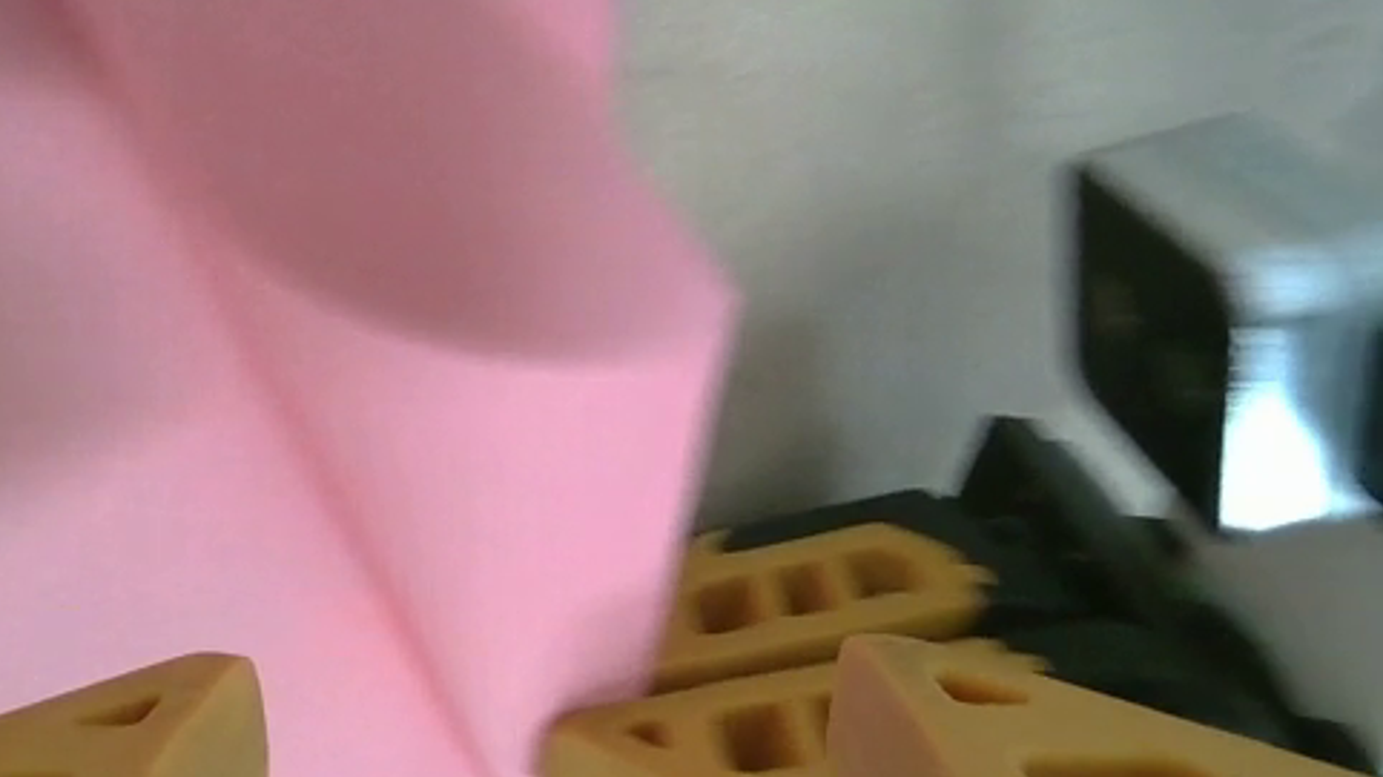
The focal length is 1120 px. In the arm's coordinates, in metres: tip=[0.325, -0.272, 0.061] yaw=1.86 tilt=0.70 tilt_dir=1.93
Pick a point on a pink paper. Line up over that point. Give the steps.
Pink paper: at (153, 262)
Spot straight below the gripper: (274, 461)
Gap right in the picture ~ -0.011 m
Gap up in the picture ~ 0.027 m
Picture right, in the arm's axes = (cos(yaw), sin(yaw)) = (cos(1.86), sin(1.86)) = (-0.285, 0.958)
Picture up, in the arm's axes = (-sin(yaw), cos(yaw)) = (-0.958, -0.285)
Move = gap right * picture right + gap up * picture up = -0.011 * (-0.285, 0.958) + 0.027 * (-0.958, -0.285) = (-0.023, -0.018) m
Goal = tip + move = (0.325, -0.272) + (-0.023, -0.018) = (0.302, -0.290) m
Length of the move = sqrt((-0.023)**2 + (-0.018)**2) = 0.029 m
Already lined up (within 0.02 m)? 0.029 >= 0.02, so no
